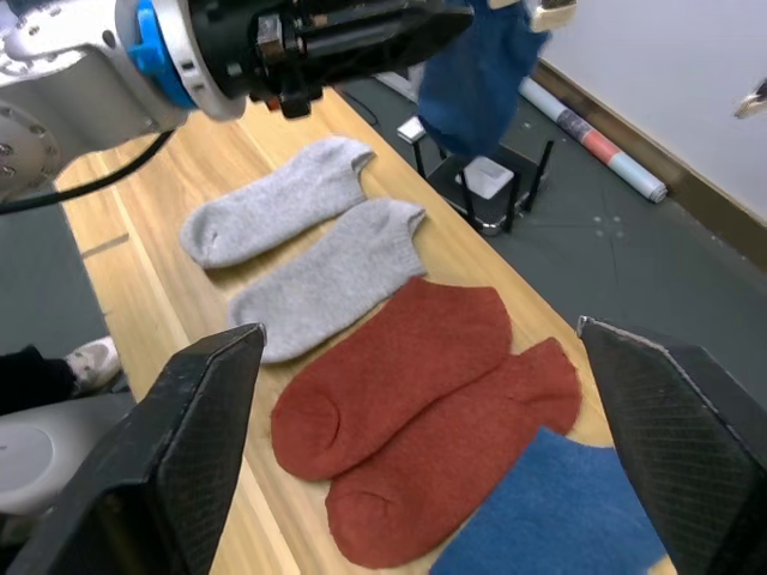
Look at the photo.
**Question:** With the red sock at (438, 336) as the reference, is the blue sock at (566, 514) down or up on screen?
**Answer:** down

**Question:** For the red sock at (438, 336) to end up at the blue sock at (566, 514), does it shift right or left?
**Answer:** right

